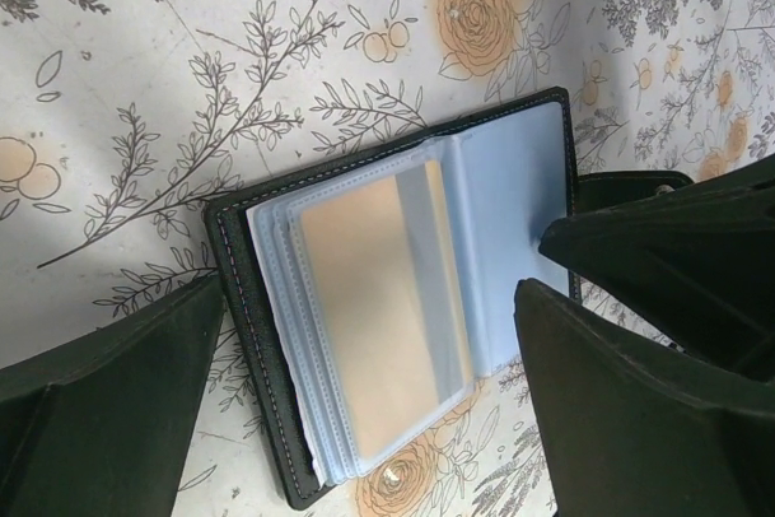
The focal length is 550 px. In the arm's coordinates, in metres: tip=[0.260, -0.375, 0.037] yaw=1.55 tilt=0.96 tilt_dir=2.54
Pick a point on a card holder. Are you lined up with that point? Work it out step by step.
Card holder: pixel (376, 248)
Where the gripper would land, going straight down: (334, 274)
Offset right in the picture ~ 0.015 m
Offset up in the picture ~ 0.006 m
Picture right, in the arm's axes = (cos(yaw), sin(yaw)) = (cos(1.55), sin(1.55)) = (0.021, 1.000)
Picture up, in the arm's axes = (-sin(yaw), cos(yaw)) = (-1.000, 0.021)
Move = offset right * picture right + offset up * picture up = 0.015 * (0.021, 1.000) + 0.006 * (-1.000, 0.021) = (-0.006, 0.015) m
New position = tip + move = (0.260, -0.375) + (-0.006, 0.015) = (0.254, -0.360) m
Length of the move = sqrt((-0.006)**2 + 0.015**2) = 0.016 m
Lined up (within 0.02 m)? 0.016 < 0.02, so yes
